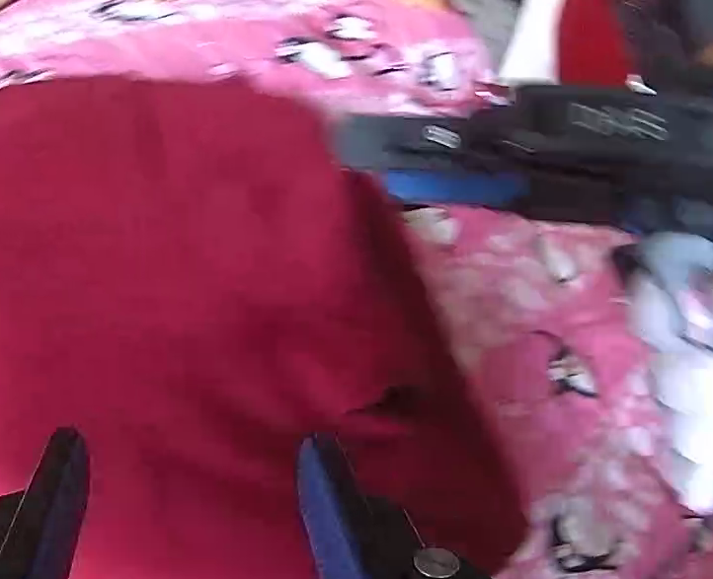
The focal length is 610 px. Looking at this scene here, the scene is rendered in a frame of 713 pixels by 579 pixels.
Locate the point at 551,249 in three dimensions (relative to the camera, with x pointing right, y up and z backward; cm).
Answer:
(14.6, 3.0, -43.5)

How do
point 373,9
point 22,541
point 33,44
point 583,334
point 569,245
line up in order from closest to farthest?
point 22,541 < point 33,44 < point 583,334 < point 569,245 < point 373,9

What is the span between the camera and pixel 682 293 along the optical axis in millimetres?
182

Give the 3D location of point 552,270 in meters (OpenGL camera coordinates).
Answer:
(0.140, 0.013, -0.416)

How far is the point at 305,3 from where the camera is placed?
572 millimetres

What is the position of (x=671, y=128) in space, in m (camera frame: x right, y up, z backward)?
(0.085, 0.041, -0.141)

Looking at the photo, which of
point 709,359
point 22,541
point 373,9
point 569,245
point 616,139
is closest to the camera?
point 22,541

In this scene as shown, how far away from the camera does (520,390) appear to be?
0.328 m

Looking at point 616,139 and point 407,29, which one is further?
point 407,29

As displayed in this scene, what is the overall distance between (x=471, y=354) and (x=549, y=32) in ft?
1.563

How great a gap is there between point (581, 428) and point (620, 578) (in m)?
0.092

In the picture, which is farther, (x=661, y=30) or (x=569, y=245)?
(x=569, y=245)

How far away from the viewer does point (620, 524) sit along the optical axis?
0.954 feet

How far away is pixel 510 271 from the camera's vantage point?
37.3cm

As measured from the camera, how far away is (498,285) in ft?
1.198

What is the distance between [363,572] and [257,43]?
37.0cm

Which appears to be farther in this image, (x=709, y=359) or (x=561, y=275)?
(x=561, y=275)

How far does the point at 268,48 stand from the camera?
0.383 meters

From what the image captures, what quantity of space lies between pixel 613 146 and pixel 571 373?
0.744ft

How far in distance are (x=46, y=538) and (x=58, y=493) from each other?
0.011m

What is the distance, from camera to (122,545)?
0.171 metres

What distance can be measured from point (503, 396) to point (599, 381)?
0.320ft

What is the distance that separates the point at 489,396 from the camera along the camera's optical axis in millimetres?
317
